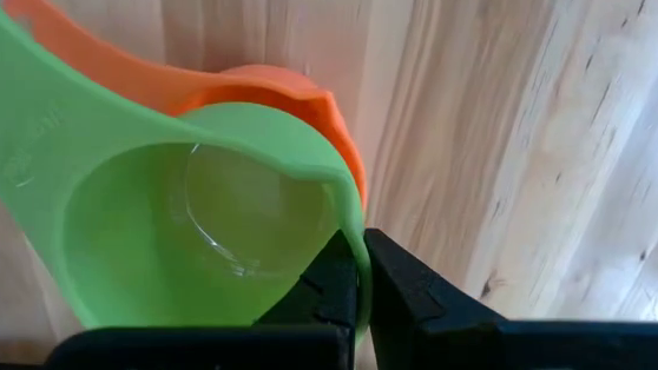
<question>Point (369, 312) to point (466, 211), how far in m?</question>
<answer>about 0.136 meters</answer>
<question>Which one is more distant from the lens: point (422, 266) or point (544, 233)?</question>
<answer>point (544, 233)</answer>
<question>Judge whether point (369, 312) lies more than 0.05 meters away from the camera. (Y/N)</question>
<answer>Y</answer>
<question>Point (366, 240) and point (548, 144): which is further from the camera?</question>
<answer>point (548, 144)</answer>
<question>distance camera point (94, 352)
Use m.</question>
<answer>about 0.034 meters</answer>
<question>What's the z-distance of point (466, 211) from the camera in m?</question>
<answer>about 0.209 meters</answer>
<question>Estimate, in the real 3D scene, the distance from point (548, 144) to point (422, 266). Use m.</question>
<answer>about 0.148 meters</answer>
